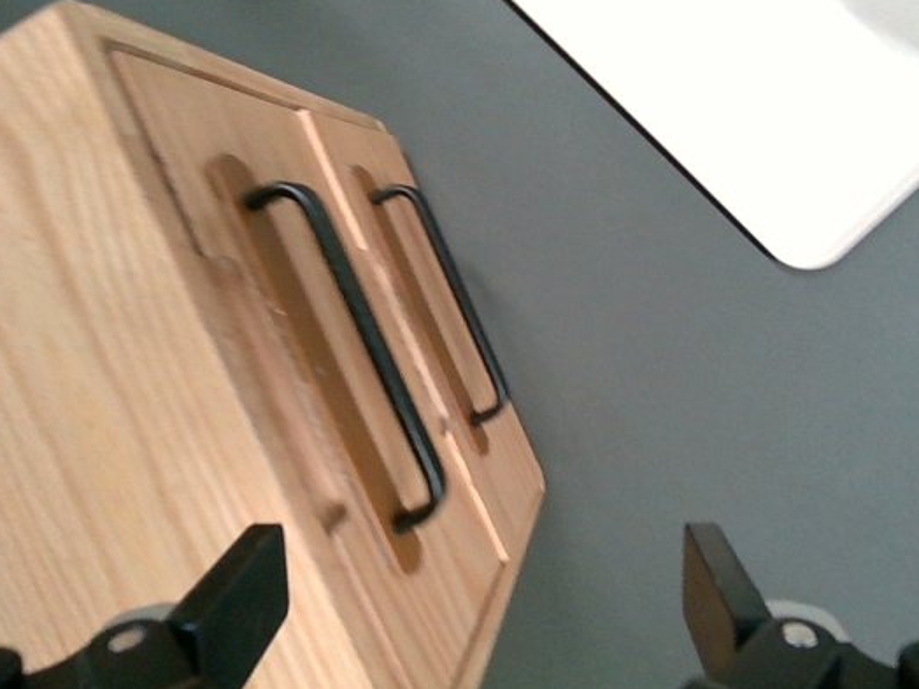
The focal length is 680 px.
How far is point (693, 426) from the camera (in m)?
0.566
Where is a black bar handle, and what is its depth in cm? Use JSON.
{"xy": [299, 193], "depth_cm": 29.5}
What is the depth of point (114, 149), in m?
0.246
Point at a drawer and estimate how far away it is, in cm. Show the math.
Location: (425, 579)
Edges: (226, 86), (459, 677)
Size in the image = sqrt((459 - 226)^2 + (677 - 86)^2) = 635 px
True size ≈ 30.4 cm
Depth = focal length * true size / size in the image = 680 * 30.4 / 635 = 32.6 cm
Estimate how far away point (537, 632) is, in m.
0.615
